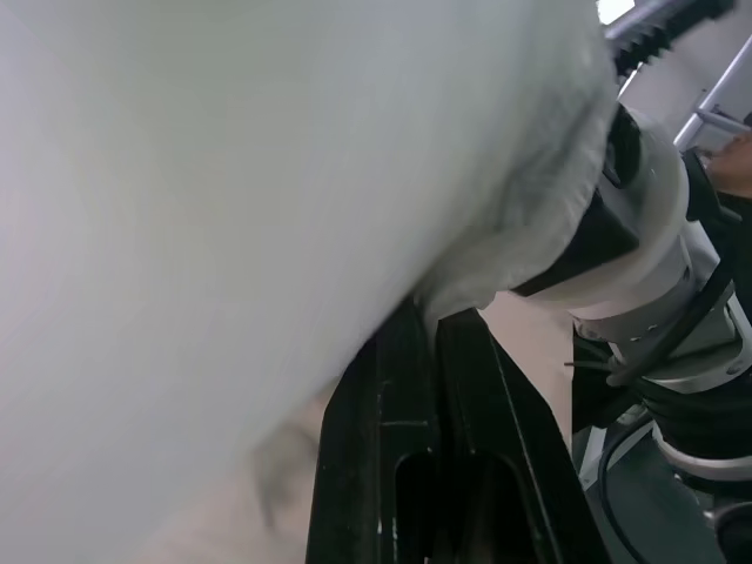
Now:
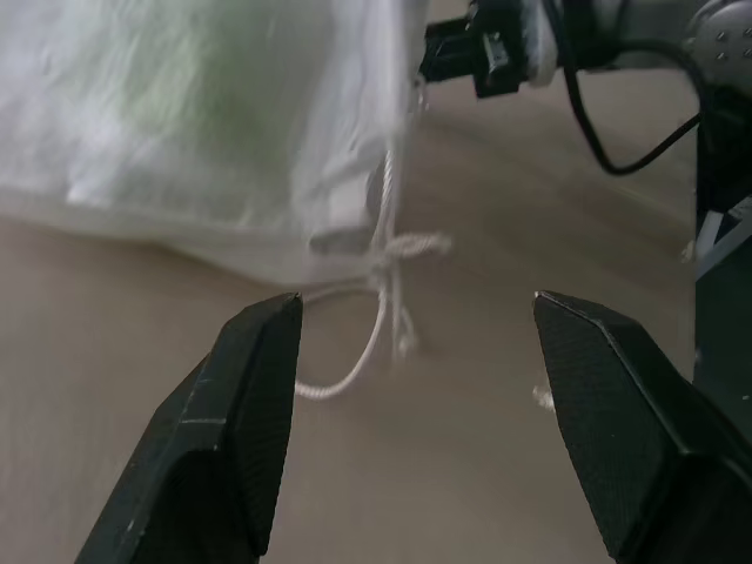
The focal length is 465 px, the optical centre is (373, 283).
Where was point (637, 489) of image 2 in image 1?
on the gripper
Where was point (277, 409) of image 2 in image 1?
on the gripper
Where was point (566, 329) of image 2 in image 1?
on the gripper
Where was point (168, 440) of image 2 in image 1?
on the gripper
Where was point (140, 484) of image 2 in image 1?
on the gripper
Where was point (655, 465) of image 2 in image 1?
on the gripper
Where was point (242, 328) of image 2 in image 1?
on the gripper
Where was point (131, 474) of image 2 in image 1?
on the gripper
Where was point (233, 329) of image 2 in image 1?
on the gripper
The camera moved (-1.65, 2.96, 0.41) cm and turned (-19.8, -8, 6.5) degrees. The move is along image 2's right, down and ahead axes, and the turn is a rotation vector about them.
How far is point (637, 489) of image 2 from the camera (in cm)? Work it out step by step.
In image 1: it moves with the camera, so can't triangulate
Depth by eye ~ 6.3 cm
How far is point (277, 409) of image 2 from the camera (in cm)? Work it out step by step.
In image 1: it moves with the camera, so can't triangulate
Depth by eye ~ 7.8 cm
